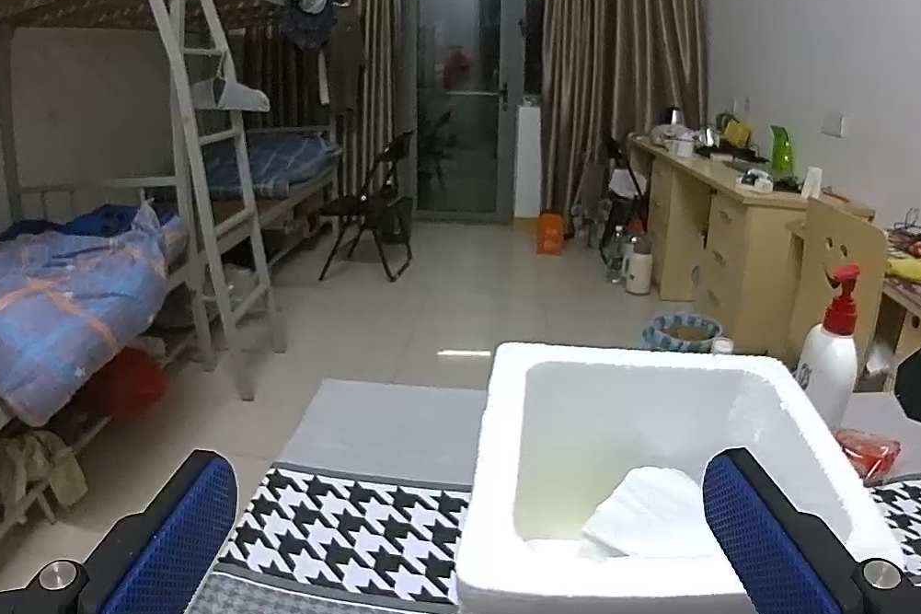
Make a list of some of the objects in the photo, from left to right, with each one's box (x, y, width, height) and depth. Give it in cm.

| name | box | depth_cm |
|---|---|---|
| red plastic package | [79, 348, 88, 73] | 151.3 |
| blue plaid blanket | [204, 130, 137, 70] | 316.0 |
| black folding chair | [319, 131, 94, 151] | 311.7 |
| white foam piece | [581, 467, 141, 91] | 28.5 |
| black folding chair | [599, 132, 49, 129] | 317.6 |
| wooden desk | [629, 138, 178, 215] | 196.6 |
| blue basket | [641, 311, 81, 42] | 179.7 |
| wooden chair | [788, 199, 100, 166] | 113.8 |
| red plastic package | [834, 428, 67, 59] | 41.1 |

